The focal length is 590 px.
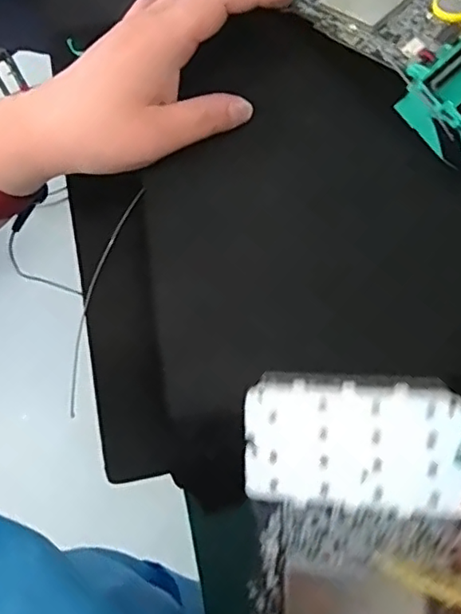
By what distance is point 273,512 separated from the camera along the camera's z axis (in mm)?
198

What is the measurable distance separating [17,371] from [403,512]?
4.051 ft

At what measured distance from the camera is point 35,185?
316 millimetres

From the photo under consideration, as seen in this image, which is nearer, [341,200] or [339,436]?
[339,436]

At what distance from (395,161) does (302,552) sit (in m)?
0.20

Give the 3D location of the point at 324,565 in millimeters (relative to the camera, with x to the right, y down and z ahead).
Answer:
(29, 78, 193)

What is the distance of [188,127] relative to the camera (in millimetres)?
291

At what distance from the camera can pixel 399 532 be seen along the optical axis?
18.7cm

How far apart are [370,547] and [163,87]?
0.22 metres

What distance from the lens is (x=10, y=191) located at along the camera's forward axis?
30.7 cm

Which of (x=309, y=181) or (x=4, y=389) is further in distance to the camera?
(x=4, y=389)

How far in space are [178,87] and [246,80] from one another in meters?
0.04

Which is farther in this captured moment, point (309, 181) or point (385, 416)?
point (309, 181)

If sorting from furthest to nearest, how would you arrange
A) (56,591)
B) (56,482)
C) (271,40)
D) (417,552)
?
(56,482)
(271,40)
(56,591)
(417,552)

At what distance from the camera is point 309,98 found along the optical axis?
0.988ft

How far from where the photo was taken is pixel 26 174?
0.30 metres

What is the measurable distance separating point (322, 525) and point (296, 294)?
0.480 ft

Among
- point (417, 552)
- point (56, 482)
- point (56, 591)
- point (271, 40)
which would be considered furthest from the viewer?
point (56, 482)

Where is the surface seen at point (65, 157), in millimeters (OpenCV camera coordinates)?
(-84, -76, 290)

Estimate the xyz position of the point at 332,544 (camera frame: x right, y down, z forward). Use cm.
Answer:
(3.1, 7.1, 19.3)

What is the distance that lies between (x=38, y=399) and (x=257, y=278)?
1.10 m

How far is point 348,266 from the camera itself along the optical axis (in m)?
0.32

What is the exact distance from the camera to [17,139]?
285 mm
